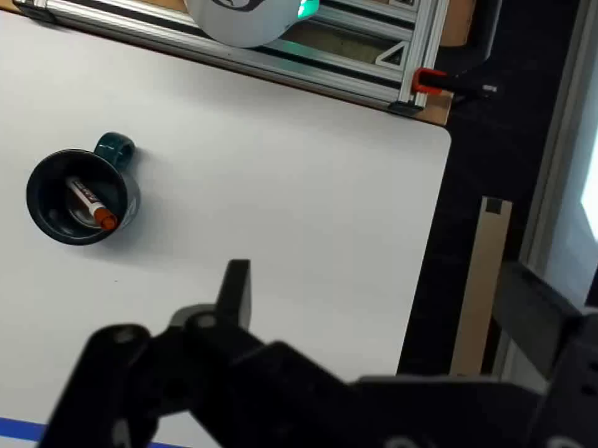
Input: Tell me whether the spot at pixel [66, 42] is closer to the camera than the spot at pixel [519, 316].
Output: Nope
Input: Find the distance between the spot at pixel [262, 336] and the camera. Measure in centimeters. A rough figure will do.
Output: It's about 61 cm away.
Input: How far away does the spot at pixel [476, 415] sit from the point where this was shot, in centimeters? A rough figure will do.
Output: Close to 9 cm.
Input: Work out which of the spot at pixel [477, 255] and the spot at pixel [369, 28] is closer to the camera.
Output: the spot at pixel [369, 28]
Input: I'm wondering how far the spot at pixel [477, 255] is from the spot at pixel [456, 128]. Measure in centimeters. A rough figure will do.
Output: 41 cm
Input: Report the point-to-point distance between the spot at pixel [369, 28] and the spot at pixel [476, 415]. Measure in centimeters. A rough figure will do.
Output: Just about 56 cm.
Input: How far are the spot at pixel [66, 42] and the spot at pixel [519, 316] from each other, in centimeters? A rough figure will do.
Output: 60 cm
